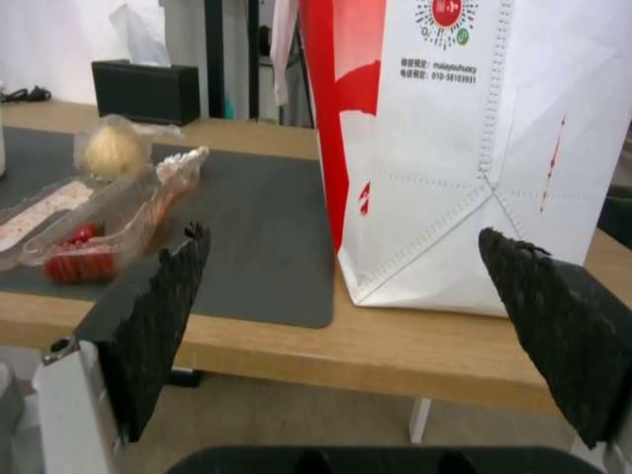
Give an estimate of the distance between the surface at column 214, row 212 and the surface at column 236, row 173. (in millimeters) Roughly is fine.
123
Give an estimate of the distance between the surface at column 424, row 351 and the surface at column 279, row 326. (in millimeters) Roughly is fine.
122
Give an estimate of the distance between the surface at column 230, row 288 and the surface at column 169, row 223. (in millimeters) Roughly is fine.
131
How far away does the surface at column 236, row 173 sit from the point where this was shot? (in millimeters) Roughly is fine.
521
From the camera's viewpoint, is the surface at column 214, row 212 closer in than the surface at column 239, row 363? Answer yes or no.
no
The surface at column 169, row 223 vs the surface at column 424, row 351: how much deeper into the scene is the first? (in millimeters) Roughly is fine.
113
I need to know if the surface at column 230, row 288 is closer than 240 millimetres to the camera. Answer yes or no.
no
